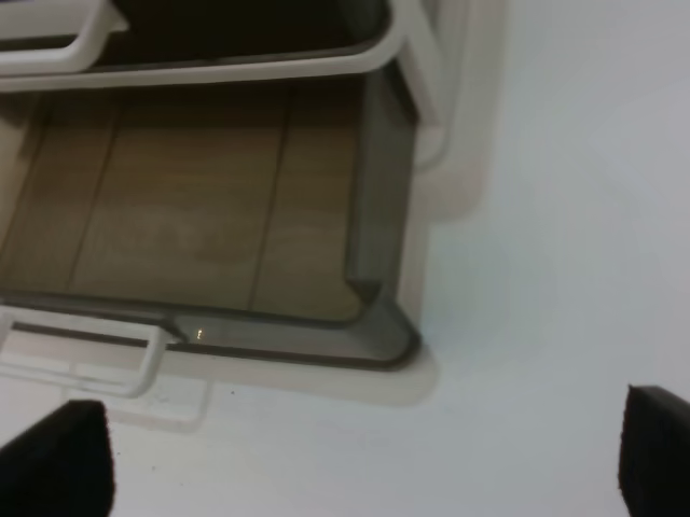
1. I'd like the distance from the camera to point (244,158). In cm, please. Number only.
40.5
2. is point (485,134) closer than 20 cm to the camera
No.
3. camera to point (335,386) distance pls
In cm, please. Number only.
33.8
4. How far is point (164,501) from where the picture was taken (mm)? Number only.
342
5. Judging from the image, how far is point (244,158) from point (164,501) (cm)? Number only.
20.2
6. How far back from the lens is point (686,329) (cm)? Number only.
30.0
